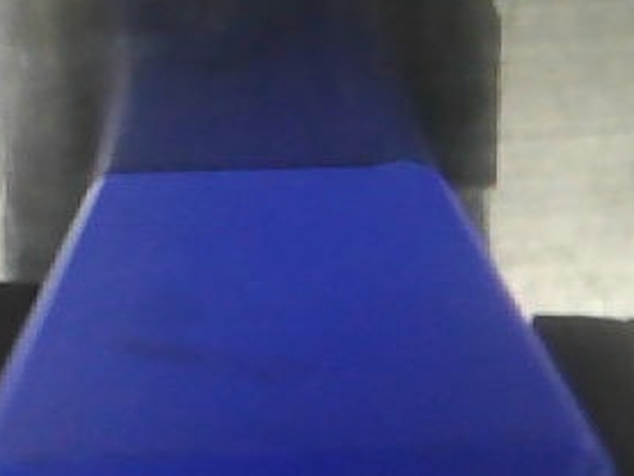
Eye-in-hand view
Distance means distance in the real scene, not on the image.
Q: What distance separates the spot at pixel [303, 81] from the spot at pixel [163, 106]?
A: Around 1.7 cm.
Q: Between the spot at pixel [163, 106] and the spot at pixel [46, 385], what's closest to the camera?
A: The spot at pixel [46, 385] is closer to the camera.
Q: Report the depth value at the spot at pixel [236, 259].
A: That's 10.7 cm.
